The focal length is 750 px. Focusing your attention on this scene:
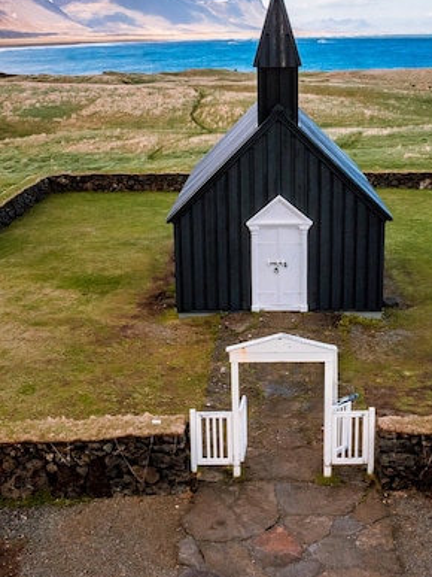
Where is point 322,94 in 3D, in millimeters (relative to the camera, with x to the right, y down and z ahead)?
(9831, -17905, 68453)

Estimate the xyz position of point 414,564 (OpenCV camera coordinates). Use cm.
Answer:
(277, 383, 1049)

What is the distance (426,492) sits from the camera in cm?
1212

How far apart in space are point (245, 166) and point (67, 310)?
6.28 metres

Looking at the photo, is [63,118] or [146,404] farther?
[63,118]

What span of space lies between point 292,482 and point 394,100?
57656 mm

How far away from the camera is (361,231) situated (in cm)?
1905

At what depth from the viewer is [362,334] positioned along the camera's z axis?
61.0 ft

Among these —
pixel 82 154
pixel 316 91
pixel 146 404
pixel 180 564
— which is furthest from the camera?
pixel 316 91

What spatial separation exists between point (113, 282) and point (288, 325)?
641 centimetres

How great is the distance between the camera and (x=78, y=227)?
98.7 ft

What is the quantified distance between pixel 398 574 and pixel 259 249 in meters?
10.4

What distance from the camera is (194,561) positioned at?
10771 mm

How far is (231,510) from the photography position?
11.9 metres

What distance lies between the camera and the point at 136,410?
1506 cm

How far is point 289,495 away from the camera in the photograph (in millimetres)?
12218

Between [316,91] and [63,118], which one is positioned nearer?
[63,118]

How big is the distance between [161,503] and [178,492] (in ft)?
1.15

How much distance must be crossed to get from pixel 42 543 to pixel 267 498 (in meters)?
3.46

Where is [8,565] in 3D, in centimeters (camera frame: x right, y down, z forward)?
(-288, 385, 1091)

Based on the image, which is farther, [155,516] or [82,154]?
[82,154]

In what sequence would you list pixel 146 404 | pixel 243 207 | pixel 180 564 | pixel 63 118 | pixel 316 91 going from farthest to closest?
pixel 316 91 → pixel 63 118 → pixel 243 207 → pixel 146 404 → pixel 180 564

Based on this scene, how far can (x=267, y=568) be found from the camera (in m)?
10.6
